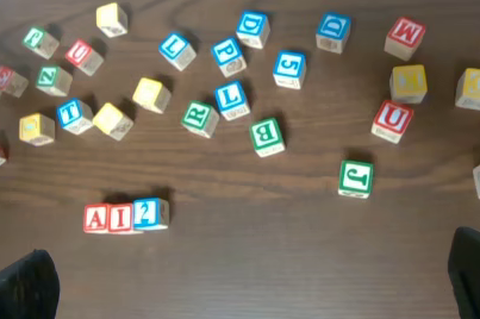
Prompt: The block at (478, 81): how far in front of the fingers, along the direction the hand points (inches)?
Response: Approx. 11.6 in.

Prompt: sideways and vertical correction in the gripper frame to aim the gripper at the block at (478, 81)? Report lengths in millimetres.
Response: Shift 232 mm to the right and 41 mm down.

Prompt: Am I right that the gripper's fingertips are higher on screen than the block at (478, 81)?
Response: No.

